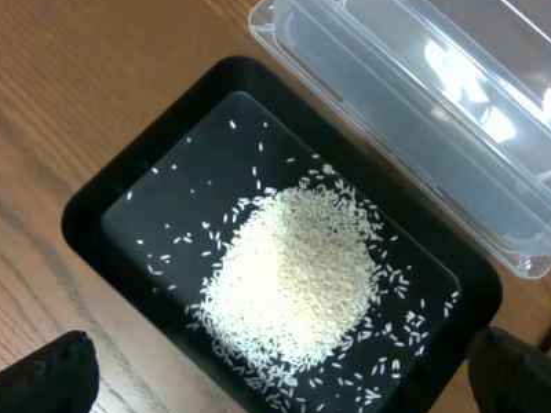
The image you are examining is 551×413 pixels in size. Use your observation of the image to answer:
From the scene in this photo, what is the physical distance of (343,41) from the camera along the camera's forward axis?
0.300 meters

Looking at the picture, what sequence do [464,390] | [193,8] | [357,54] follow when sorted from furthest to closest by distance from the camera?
[193,8], [464,390], [357,54]

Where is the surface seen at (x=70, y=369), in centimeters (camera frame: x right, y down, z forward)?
(-4.2, 3.4, 9.3)

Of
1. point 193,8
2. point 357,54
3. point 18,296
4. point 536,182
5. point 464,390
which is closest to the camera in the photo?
point 536,182

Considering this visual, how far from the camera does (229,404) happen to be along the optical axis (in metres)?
0.321

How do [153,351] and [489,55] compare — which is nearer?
[153,351]

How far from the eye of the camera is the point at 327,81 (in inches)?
14.62

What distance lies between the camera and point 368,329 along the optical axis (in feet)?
1.114

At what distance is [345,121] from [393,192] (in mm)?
71

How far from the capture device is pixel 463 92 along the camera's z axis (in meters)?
0.390

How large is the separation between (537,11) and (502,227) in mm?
164

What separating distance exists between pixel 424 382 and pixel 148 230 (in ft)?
0.765

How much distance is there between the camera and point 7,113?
13.65 inches

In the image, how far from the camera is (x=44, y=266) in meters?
0.327

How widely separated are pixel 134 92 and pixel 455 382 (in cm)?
33.9

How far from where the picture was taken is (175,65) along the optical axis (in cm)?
37.0

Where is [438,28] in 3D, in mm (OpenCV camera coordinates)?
(148, -161, 396)

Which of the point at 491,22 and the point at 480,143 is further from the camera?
the point at 491,22

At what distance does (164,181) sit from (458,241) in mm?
230

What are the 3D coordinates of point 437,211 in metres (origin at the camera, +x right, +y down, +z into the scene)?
(0.133, 0.004, 0.364)

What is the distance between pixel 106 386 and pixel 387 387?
0.202 metres

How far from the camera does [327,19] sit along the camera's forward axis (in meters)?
0.296
